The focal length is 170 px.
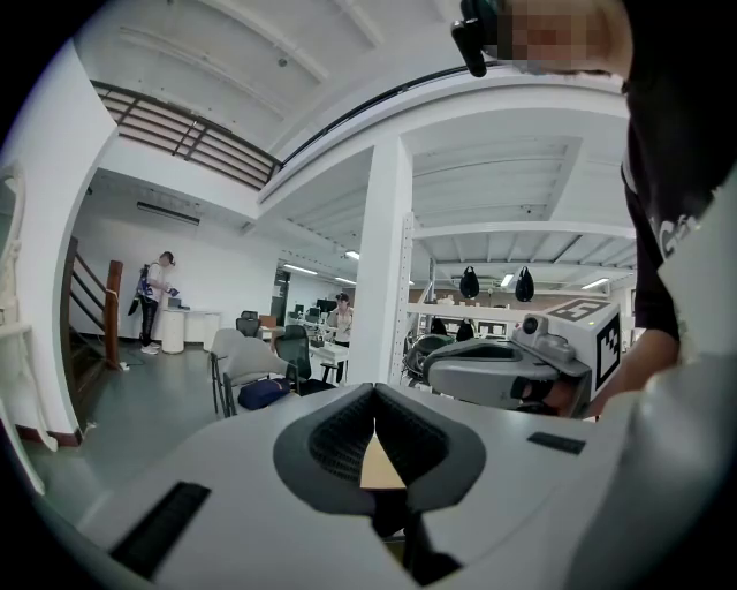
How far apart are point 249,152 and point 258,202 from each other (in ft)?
3.354

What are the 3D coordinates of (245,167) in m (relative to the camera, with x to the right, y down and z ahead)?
(-2.118, -2.174, 2.169)

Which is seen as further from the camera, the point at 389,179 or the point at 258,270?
the point at 258,270

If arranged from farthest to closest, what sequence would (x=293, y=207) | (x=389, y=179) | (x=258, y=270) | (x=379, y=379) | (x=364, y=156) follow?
(x=258, y=270), (x=293, y=207), (x=364, y=156), (x=389, y=179), (x=379, y=379)

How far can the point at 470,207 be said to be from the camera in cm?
205.0

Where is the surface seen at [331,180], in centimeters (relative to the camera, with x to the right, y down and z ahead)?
(-41.5, -120.0, 158.9)

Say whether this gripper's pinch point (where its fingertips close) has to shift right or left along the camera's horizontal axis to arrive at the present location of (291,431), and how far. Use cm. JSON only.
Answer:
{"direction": "left", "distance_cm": 4.2}

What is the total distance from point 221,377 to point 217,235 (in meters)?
3.066

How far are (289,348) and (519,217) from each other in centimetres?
349.0

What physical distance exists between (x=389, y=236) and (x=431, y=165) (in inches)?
50.02

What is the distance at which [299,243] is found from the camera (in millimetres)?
3705

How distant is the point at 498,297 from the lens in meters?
4.566

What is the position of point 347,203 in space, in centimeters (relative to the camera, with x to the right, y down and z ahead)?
(-34.7, -134.4, 233.8)

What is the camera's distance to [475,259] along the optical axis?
4.181 ft

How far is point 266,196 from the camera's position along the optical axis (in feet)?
7.360

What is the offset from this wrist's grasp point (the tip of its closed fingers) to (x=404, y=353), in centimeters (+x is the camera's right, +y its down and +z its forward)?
(18.9, 28.3, 87.4)

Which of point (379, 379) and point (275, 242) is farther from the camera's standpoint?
point (275, 242)

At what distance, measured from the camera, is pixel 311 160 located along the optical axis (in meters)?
1.624

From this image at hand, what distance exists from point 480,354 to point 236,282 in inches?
161.93

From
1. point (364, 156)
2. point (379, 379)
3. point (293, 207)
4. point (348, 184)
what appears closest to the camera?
point (379, 379)

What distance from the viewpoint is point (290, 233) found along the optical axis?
3003 mm

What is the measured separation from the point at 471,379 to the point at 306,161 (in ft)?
7.597

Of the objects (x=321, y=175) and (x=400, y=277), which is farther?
(x=321, y=175)

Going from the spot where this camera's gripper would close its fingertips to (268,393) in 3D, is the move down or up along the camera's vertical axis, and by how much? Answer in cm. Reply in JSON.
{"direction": "down", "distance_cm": 55.9}

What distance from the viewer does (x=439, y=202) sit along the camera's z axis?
2088mm

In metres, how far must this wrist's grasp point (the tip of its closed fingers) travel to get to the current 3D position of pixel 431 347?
0.923

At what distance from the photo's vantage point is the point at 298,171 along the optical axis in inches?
69.76
